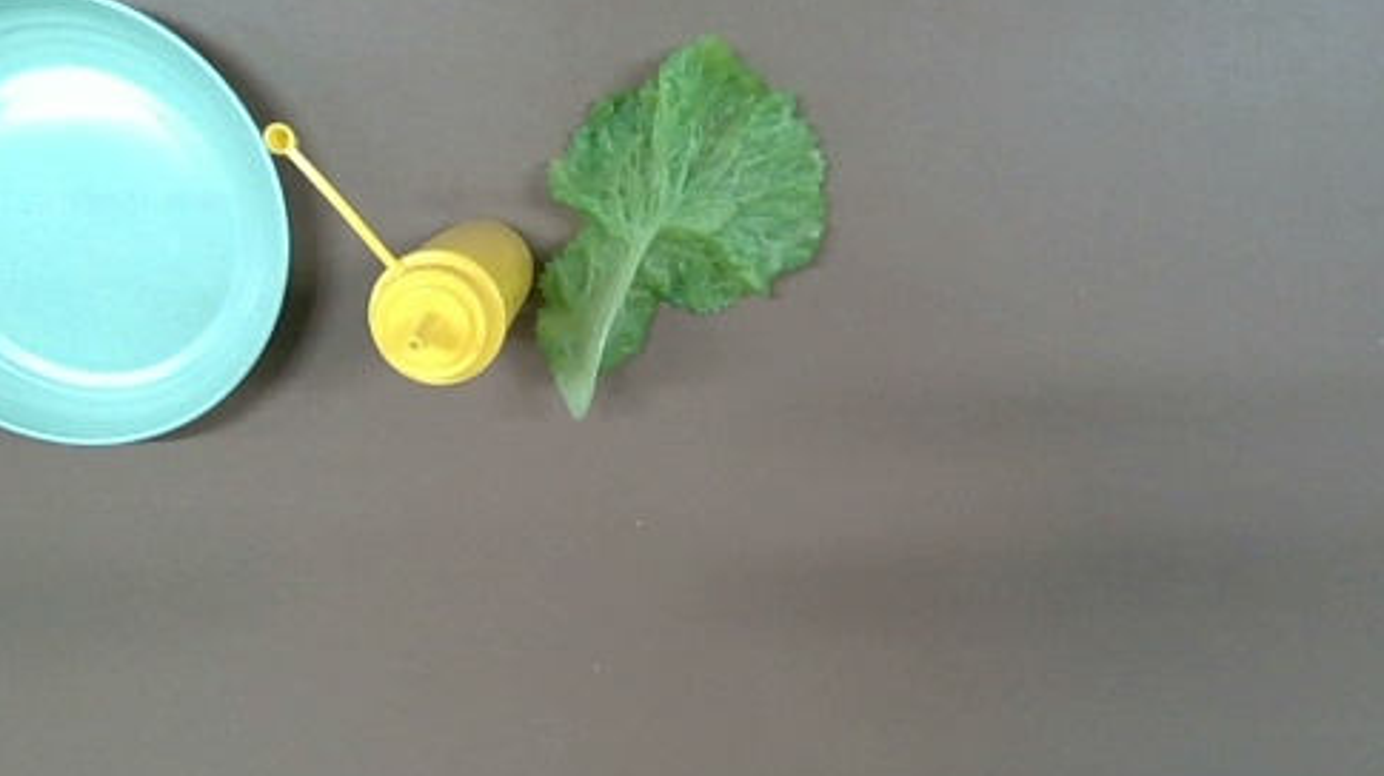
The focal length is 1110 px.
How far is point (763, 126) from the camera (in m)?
0.49
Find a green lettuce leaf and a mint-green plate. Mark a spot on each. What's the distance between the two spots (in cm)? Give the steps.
Green lettuce leaf: pixel (694, 169), depth ~ 49.0 cm
Mint-green plate: pixel (52, 195), depth ~ 49.7 cm
Offset in the image plane ~ 29.1 cm
Depth offset = 49.7 - 49.0 = 0.7 cm
Straight-line distance = sqrt(offset in the image plane**2 + depth offset**2) = sqrt(29.1**2 + 0.7**2) = 29.1 cm
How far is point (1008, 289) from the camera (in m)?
0.53
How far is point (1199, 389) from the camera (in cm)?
54.7
